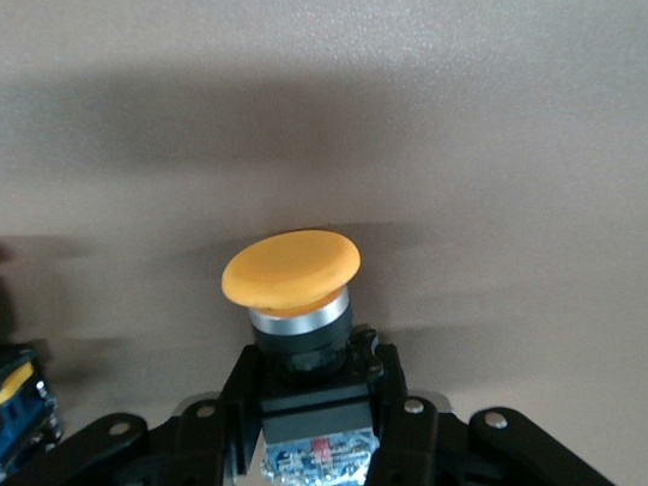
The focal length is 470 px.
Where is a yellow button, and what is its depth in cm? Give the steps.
Pixel: (288, 271)
Edges: (223, 287), (358, 254)
Span in pixels = sqrt((358 - 223)**2 + (287 - 254)**2) = 139 px
True span ~ 4.1 cm
Depth = focal length * true span / span in pixels = 470 * 4.1 / 139 = 13.9 cm
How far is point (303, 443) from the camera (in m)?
0.142
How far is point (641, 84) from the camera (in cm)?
14.6
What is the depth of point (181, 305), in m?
0.158
